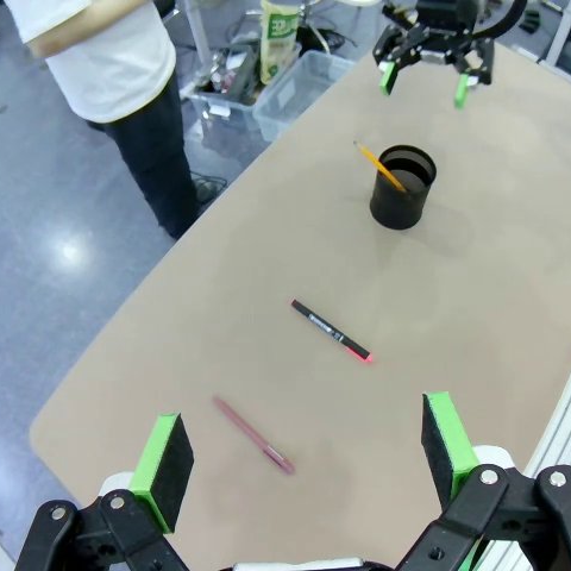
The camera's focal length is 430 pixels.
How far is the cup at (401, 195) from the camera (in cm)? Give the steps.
Actual size ≈ 12.4 cm
Edges: (395, 228), (411, 146)
Size in the image = sqrt((411 - 395)^2 + (228 - 146)^2) = 84 px
Distance = focal length * actual size / size in the image = 430 * 12.4 / 84 = 63.5 cm
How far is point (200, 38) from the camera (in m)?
1.79
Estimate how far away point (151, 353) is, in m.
0.58
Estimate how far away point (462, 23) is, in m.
0.42
